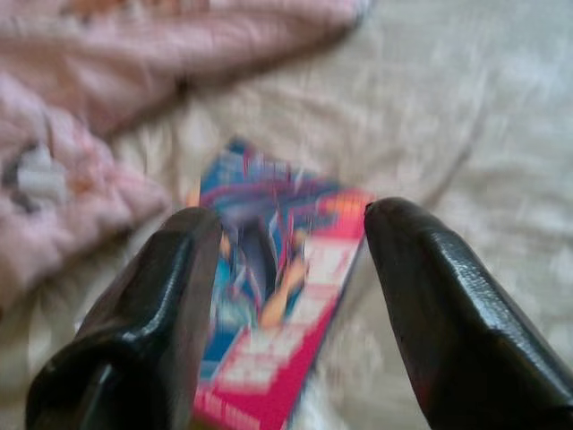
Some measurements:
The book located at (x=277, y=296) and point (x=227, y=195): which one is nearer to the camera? book located at (x=277, y=296)
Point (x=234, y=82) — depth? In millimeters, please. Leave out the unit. 411
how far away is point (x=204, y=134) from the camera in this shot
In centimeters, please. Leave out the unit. 36.1
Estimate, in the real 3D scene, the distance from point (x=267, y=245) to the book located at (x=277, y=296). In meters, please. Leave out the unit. 0.042
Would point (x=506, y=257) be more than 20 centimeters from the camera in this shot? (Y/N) Y.
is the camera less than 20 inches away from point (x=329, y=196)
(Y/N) Y.
